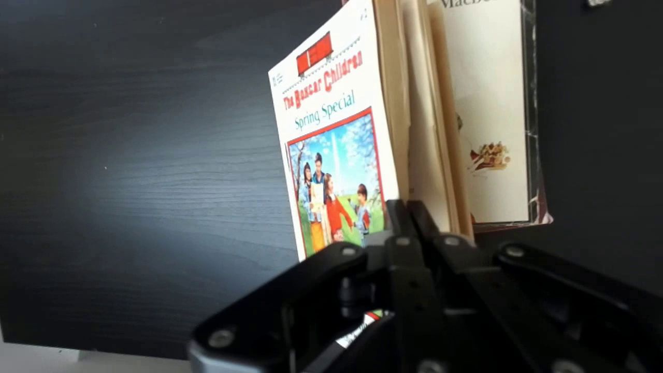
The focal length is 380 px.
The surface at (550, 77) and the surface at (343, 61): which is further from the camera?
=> the surface at (550, 77)
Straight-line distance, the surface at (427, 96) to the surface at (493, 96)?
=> ~8.7 centimetres
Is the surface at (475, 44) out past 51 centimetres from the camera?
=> no
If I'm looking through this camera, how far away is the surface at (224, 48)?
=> ~29.6 centimetres
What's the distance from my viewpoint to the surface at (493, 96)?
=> ~23.1 centimetres
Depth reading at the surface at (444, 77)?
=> ~17.5 centimetres
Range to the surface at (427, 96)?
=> ~16.7 centimetres
